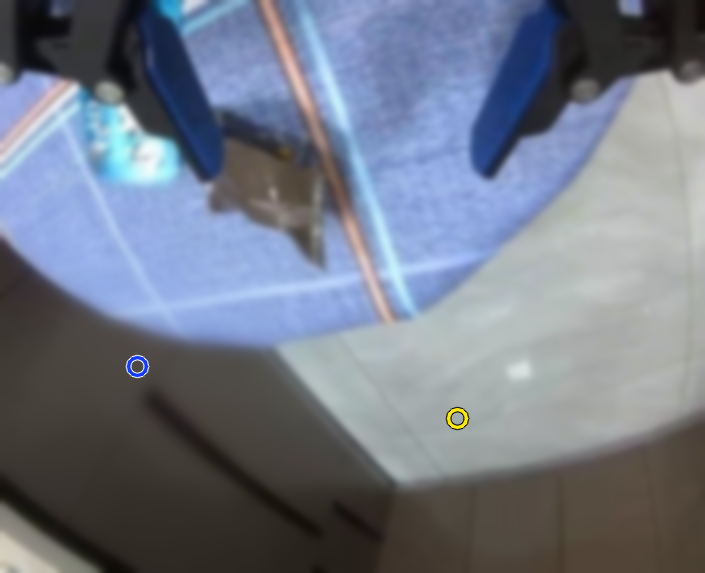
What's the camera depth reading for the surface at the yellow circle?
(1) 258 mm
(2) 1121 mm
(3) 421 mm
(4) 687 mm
(2)
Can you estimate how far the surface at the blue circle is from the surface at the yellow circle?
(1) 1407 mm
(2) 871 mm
(2)
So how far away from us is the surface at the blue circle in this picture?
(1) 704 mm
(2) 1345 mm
(1)
